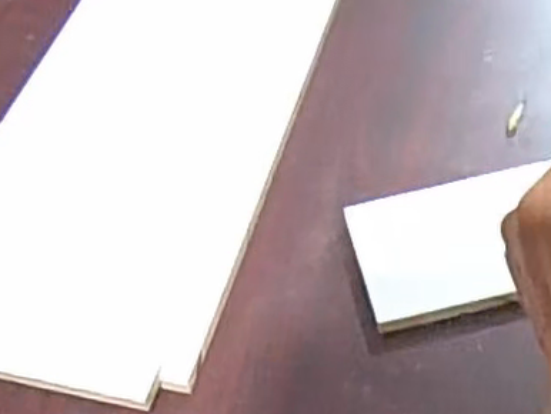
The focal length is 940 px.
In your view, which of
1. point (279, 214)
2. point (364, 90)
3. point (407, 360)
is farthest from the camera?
point (364, 90)

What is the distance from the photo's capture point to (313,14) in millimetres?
1191

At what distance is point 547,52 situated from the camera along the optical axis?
1119mm

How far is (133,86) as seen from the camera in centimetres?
112.5

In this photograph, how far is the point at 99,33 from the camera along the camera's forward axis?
1.171 meters

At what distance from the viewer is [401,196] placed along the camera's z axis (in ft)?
3.297

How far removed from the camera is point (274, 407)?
86.9 cm

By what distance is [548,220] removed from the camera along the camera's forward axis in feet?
1.158

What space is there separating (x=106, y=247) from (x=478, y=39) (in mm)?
520

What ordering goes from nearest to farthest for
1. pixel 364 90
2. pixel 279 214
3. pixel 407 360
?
pixel 407 360 < pixel 279 214 < pixel 364 90

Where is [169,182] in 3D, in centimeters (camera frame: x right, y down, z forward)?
(-11.6, -2.8, 103.5)

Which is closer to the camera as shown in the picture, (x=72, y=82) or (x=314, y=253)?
(x=314, y=253)

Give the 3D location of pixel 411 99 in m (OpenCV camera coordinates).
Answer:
(0.161, -0.127, 1.091)

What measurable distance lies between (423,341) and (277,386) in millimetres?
146

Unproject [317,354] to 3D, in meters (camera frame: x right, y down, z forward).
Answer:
(0.040, 0.140, 0.899)

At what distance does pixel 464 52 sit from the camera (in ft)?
3.712

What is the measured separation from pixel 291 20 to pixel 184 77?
0.162 meters

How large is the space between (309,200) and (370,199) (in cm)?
6.6

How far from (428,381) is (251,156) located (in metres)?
0.325

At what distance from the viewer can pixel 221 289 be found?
94.5 cm

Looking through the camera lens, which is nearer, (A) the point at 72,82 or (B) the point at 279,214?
(B) the point at 279,214

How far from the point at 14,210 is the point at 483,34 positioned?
23.43 inches
